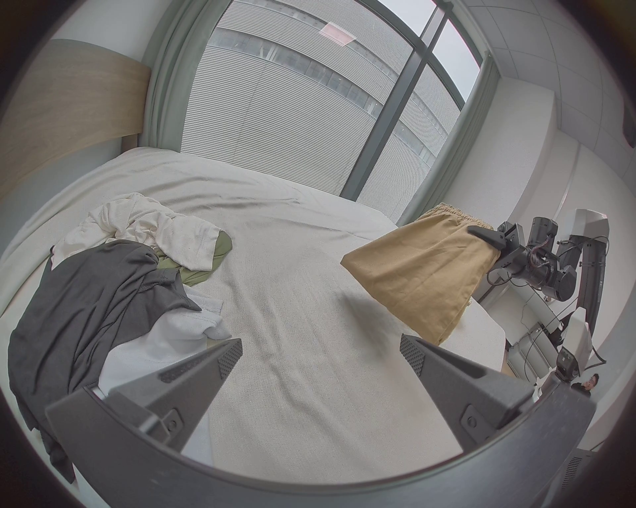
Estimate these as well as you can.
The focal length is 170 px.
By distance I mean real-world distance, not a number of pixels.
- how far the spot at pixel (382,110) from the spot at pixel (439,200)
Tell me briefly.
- Best guess: 1159 millimetres.
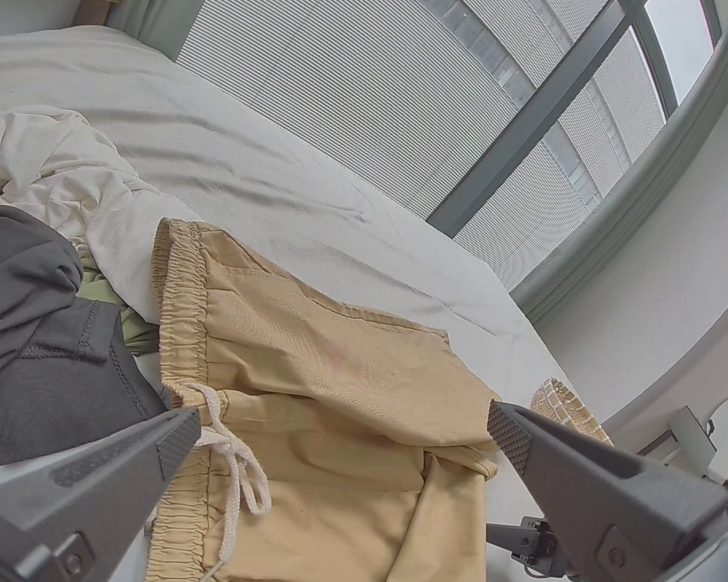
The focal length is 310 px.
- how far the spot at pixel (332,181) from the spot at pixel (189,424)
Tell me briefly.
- Best guess: 816 millimetres.
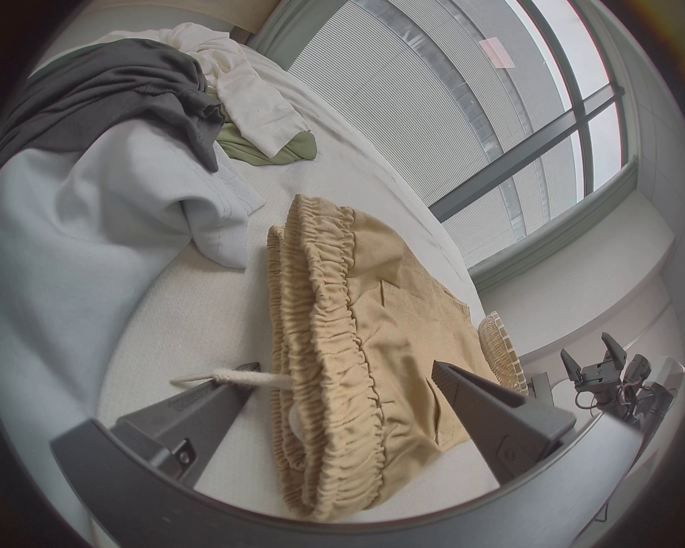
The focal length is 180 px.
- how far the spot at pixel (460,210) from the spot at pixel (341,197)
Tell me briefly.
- Best guess: 1317 millimetres.
